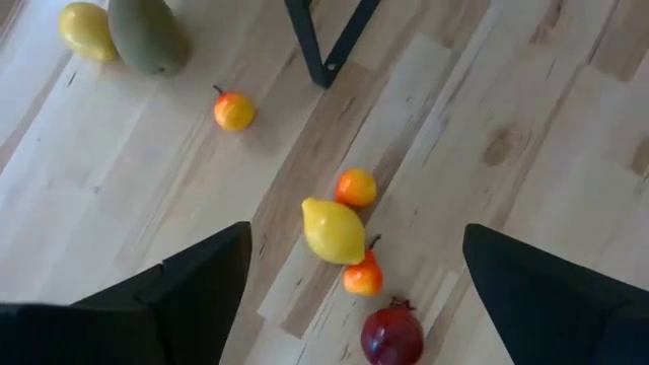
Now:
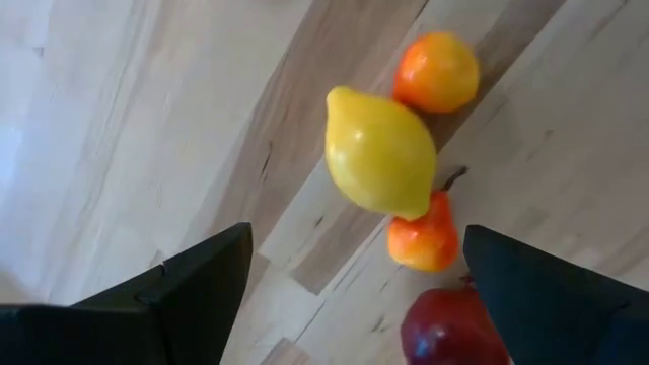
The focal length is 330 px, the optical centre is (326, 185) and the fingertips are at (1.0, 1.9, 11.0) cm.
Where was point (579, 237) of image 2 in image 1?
[447, 265]
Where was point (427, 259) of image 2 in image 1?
[368, 287]
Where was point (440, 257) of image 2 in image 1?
[375, 285]
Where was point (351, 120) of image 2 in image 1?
[318, 213]
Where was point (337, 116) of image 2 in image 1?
[309, 212]
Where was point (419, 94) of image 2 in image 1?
[349, 198]
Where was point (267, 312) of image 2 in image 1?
[265, 357]
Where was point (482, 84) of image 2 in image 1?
[378, 191]
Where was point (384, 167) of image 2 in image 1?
[338, 235]
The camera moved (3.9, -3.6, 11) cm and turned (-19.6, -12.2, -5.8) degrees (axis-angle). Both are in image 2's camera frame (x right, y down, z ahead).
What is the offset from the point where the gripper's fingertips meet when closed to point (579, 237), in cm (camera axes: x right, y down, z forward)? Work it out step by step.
Same point in image 1: (447, 265)
Lens distortion: small
Without the rotation = (447, 265) rotated by (19.6, 12.2, 5.8) degrees = (526, 169)
Parallax in y = 169 - 237 = -68 px
Pixels from centre = 169 - 185 = -16 px
Depth = (focal length * move down - pixels from centre * move ahead) / parallax = (330 * (-3.6) - (-16) * 11) / (-68) = (-1188 - (-176)) / (-68) = -1012 / (-68) = 14.9 cm
Right of the camera ≈ 11.6 cm
Down from the camera ≈ 2.4 cm
Offset = (right, down, depth) - fingertips = (11.6, 2.4, 14.9) - (1.0, 1.9, 11.0) = (10.6, 0.5, 3.9) cm
Would the fingertips close on that exact spot? no
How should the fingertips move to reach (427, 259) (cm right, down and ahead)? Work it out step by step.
Same point in image 1: (368, 287)
Lens distortion: small
Without the rotation = (368, 287) rotated by (19.6, 12.2, 5.8) degrees = (434, 180)
Parallax in y = 180 - 259 = -79 px
Pixels from centre = 180 - 185 = -5 px
Depth = (focal length * move down - pixels from centre * move ahead) / parallax = (330 * (-3.6) - (-5) * 11) / (-79) = (-1188 - (-55)) / (-79) = -1133 / (-79) = 14.3 cm
Right of the camera = (x - centre x) * depth / focal length = (427 - 326) * 14.3 / 330 = 4.4 cm
Down from the camera = (y - centre y) * depth / focal length = (259 - 185) * 14.3 / 330 = 3.2 cm
Offset = (right, down, depth) - fingertips = (4.4, 3.2, 14.3) - (1.0, 1.9, 11.0) = (3.4, 1.3, 3.3) cm
Would the fingertips close on that exact spot? no
